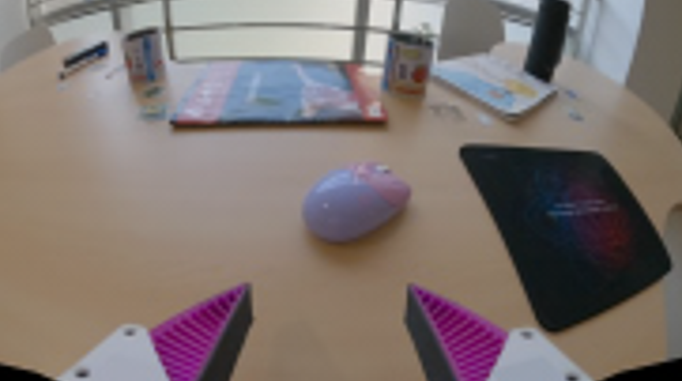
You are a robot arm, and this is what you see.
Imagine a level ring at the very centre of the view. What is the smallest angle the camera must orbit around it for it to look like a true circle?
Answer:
Approximately 47 degrees
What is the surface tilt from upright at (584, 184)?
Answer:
Approximately 90 degrees
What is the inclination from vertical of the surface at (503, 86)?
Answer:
Approximately 90 degrees
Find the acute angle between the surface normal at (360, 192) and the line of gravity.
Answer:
Approximately 16 degrees
